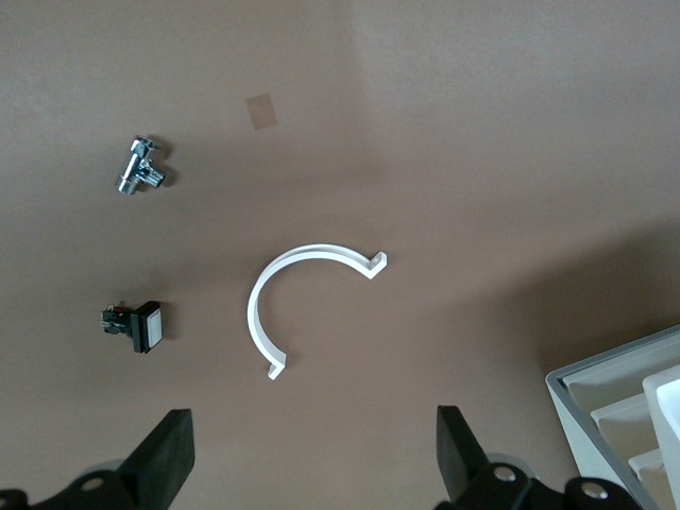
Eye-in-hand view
Prompt: does the spot at pixel (180,164) sit further than 17 centimetres away from the lens
1: Yes 2: No
Response: 1

Prompt: Which is closer to where the photo was taken from, the spot at pixel (91,177) or the spot at pixel (362,354)?
1: the spot at pixel (91,177) 2: the spot at pixel (362,354)
Response: 1

Prompt: what depth is the white C-shaped clip at pixel (256,302) at
1: 25.5 centimetres 2: 14.2 centimetres 3: 7.9 centimetres 4: 45.8 centimetres
Response: 4

Prompt: Tell me how far into the scene the spot at pixel (609,441) sits, measured from the camera.
1: 25.1 centimetres 2: 70.2 centimetres 3: 117.6 centimetres 4: 41.9 centimetres
Response: 4

Prompt: How far from the camera would you say the spot at pixel (220,454) is?
1: 36.1 centimetres 2: 55.2 centimetres
Response: 2

Prompt: Can you see whether the spot at pixel (469,490) or the spot at pixel (657,49) is farther from the camera?
1: the spot at pixel (657,49) 2: the spot at pixel (469,490)
Response: 1

Prompt: how far is it the white C-shaped clip at pixel (256,302) to the spot at pixel (180,164)
1: 16.5 centimetres 2: 26.3 centimetres 3: 42.1 centimetres
Response: 1

